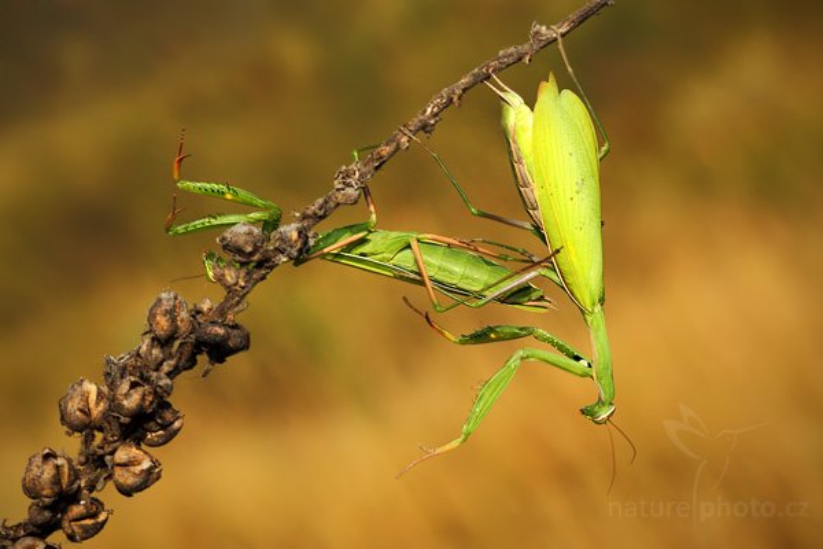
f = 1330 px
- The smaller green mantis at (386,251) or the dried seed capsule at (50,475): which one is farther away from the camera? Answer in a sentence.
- The smaller green mantis lies farther out.
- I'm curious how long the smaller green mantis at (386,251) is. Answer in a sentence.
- I'd guess 7 centimeters.
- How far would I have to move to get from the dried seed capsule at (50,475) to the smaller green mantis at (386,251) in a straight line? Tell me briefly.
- Roughly 9 centimeters in a straight line.
